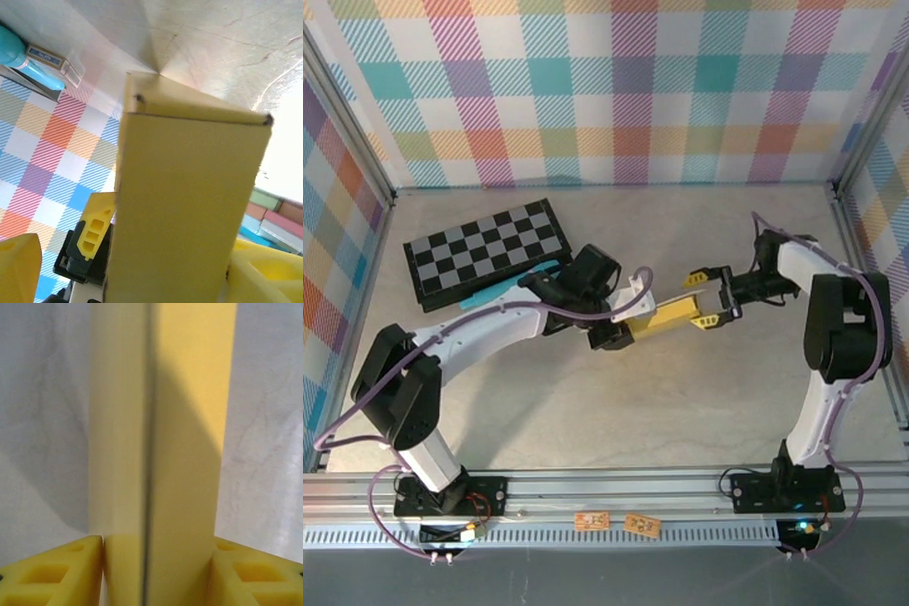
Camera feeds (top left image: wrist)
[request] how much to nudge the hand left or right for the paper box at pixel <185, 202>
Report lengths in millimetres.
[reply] 15 mm to the right
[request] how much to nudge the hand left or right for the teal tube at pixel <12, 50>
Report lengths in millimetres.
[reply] 141 mm to the left
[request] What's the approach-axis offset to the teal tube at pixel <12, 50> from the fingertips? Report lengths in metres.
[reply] roughly 0.285 m
